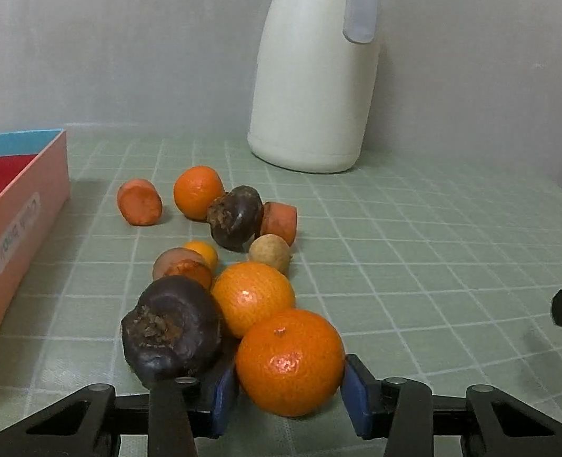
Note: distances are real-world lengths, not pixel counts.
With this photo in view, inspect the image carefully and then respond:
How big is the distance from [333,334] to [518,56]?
0.597 m

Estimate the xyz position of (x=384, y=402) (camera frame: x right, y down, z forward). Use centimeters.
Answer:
(2.9, 4.7, 9.8)

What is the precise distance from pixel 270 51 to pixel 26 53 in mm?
328

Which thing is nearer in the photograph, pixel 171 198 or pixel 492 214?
pixel 171 198

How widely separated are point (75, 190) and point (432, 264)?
0.301 meters

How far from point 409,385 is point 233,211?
0.170 meters

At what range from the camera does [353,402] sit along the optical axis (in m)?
0.111

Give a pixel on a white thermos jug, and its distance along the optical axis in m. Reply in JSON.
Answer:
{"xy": [318, 58], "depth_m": 0.348}

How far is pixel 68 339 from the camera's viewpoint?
16.7 centimetres

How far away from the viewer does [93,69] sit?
1.417ft

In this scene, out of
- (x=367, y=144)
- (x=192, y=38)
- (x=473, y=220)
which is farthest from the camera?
(x=367, y=144)

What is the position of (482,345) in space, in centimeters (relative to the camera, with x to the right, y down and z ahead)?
(11.7, 6.5, 19.9)

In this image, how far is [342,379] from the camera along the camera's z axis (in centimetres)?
13.0

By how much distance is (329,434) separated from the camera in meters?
0.141

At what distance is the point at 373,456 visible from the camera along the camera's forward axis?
0.438ft

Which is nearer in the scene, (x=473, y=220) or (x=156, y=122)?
(x=473, y=220)

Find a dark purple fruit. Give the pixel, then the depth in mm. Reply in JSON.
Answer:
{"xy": [171, 328], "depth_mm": 147}

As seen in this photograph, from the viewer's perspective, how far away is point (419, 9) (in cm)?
45.4

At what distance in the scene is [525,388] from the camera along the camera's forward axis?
169 mm
